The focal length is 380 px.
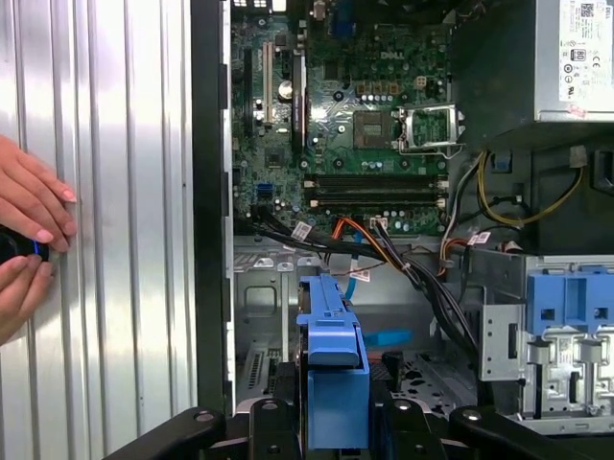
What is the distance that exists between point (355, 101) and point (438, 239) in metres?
0.185

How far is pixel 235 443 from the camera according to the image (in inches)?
3.97

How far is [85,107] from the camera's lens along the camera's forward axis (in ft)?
1.402

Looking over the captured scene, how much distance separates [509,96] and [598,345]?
21.4 cm

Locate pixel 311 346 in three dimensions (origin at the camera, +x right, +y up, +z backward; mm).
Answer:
(2, -39, -132)

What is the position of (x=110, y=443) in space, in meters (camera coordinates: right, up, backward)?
(-0.229, -0.247, -0.445)

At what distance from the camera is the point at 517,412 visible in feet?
0.993

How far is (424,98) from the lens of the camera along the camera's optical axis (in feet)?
1.400

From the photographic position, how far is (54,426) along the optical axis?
44.1 cm

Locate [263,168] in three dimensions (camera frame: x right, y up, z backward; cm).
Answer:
(-4.6, 7.3, -42.1)

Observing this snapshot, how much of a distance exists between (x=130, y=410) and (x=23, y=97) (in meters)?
0.381

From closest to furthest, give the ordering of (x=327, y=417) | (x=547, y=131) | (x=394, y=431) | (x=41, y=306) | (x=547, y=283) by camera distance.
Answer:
1. (x=394, y=431)
2. (x=327, y=417)
3. (x=547, y=283)
4. (x=547, y=131)
5. (x=41, y=306)

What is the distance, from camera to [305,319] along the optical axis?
15.4 cm

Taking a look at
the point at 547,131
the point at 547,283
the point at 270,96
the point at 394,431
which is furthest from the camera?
the point at 270,96

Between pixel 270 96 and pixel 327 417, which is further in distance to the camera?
pixel 270 96

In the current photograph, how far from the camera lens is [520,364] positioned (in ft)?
0.976

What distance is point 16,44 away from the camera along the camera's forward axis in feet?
1.380

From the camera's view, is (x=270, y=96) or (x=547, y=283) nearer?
(x=547, y=283)

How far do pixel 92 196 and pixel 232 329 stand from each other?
27.0cm

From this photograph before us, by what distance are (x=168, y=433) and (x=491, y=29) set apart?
16.18 inches

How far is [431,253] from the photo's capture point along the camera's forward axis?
443mm

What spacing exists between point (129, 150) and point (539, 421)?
0.474 m

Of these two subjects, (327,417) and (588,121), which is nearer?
(327,417)
